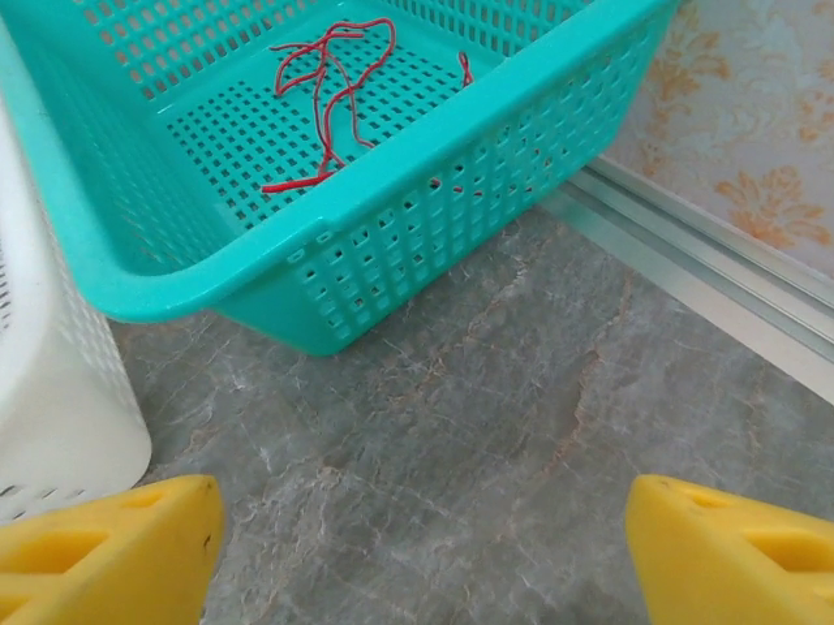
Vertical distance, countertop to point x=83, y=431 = 5.6 centimeters.
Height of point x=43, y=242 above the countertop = 10.4 centimeters.
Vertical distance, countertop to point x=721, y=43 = 4.4 centimeters.
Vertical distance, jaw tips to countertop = 9.7 centimeters.
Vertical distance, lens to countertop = 19.2 centimeters.
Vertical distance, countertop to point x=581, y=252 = 0.0 centimeters.
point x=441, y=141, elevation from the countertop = 10.4 centimeters.
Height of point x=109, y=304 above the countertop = 10.5 centimeters.
